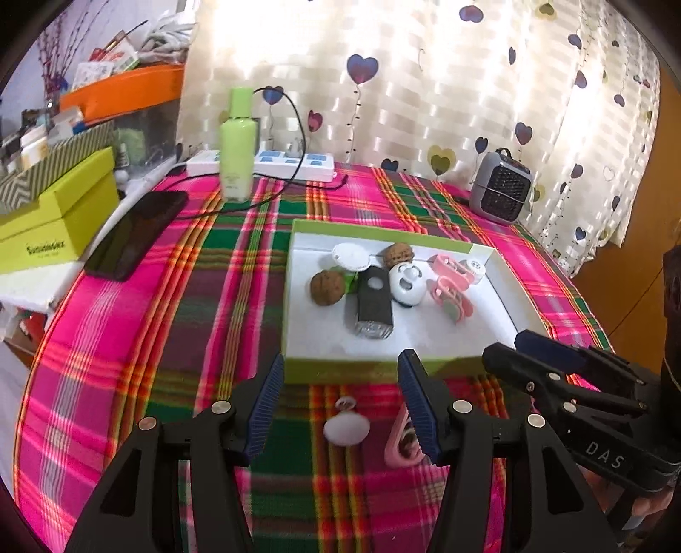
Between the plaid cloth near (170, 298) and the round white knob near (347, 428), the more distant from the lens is the plaid cloth.
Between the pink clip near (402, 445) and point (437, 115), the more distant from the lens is point (437, 115).
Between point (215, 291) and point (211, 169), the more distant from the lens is point (211, 169).
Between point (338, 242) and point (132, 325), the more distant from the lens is point (338, 242).
